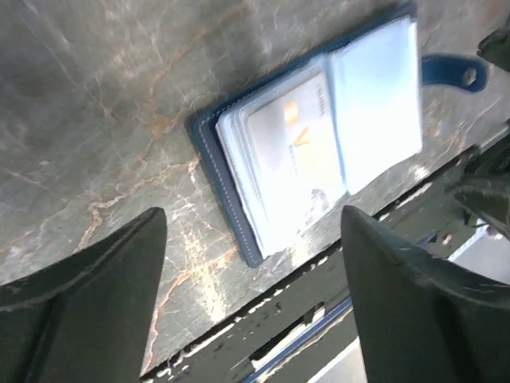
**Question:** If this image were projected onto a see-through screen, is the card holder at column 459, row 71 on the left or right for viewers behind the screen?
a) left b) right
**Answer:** a) left

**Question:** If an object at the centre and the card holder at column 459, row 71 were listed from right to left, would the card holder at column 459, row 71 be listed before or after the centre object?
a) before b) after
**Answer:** a) before

